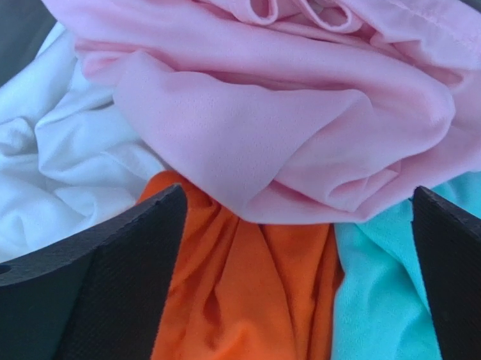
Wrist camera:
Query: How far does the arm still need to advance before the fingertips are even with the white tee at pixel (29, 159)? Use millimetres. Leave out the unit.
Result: 59
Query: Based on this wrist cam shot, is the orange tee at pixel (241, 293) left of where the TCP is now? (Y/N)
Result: Y
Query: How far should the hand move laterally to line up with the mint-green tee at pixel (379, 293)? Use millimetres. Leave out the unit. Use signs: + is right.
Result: 41
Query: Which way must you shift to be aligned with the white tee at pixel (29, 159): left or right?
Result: left
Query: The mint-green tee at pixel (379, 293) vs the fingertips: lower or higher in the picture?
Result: lower
